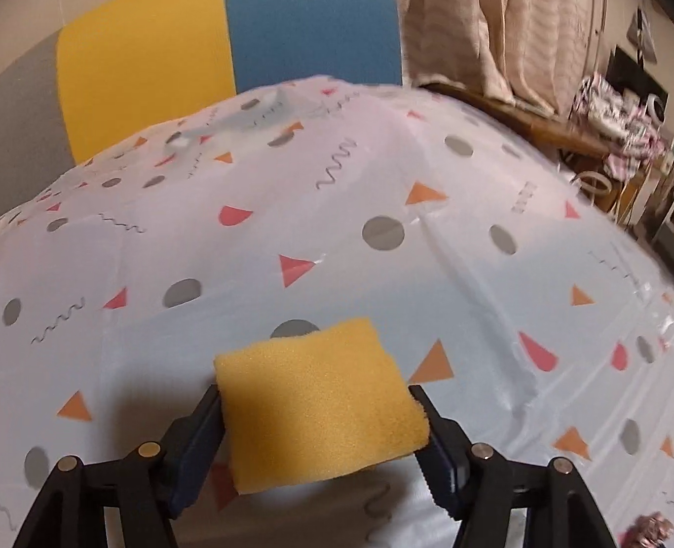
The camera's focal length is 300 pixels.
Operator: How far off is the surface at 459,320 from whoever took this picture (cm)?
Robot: 17.6
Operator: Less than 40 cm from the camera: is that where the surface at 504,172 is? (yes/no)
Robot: Yes.
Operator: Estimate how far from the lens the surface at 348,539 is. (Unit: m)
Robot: 0.096
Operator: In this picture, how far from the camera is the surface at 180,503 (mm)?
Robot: 52
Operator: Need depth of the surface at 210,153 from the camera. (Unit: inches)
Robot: 13.0
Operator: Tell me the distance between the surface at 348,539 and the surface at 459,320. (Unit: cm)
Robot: 13.8
